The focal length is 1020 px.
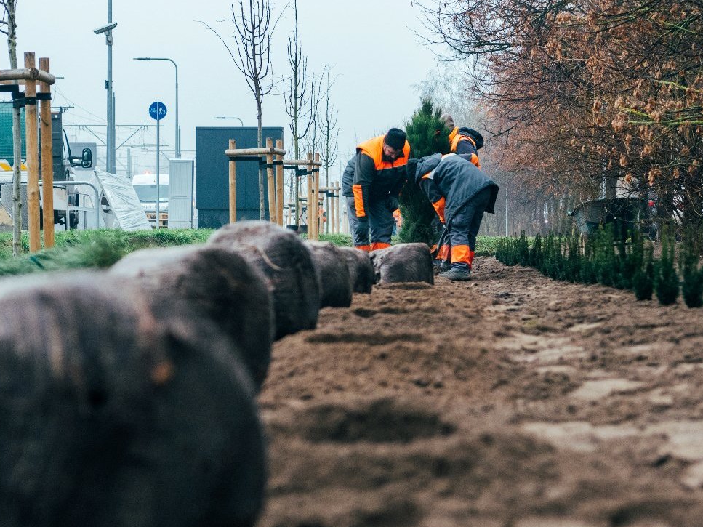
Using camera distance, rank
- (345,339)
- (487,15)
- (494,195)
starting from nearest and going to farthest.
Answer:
(345,339) < (494,195) < (487,15)

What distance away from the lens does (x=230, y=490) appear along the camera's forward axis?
1967 mm

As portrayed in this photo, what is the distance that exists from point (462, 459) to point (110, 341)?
1.13 metres

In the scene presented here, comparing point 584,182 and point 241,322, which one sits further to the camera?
point 584,182

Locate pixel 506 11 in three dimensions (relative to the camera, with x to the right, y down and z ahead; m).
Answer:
(2.20, -3.57, 14.41)

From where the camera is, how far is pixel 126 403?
185cm

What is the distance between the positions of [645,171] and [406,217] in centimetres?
346

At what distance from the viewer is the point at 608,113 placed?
12313 millimetres

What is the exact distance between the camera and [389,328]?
19.4 feet

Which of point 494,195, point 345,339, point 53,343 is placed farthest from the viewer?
point 494,195

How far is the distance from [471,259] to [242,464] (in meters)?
10.1

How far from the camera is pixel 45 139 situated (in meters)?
8.29

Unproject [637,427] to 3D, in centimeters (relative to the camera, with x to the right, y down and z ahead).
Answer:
(96, 55, 343)

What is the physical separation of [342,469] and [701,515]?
0.88m

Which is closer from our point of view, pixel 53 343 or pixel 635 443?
pixel 53 343

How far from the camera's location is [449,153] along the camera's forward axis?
13.4 meters

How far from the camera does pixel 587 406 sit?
379 centimetres

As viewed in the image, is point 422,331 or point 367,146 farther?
point 367,146

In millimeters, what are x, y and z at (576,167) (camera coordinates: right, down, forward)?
(4100, -1750, 18536)

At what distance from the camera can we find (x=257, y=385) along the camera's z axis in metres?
3.70

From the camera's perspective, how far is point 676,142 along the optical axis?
12.2 m

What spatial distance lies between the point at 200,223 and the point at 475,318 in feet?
67.7

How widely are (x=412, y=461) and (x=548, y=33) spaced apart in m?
12.2
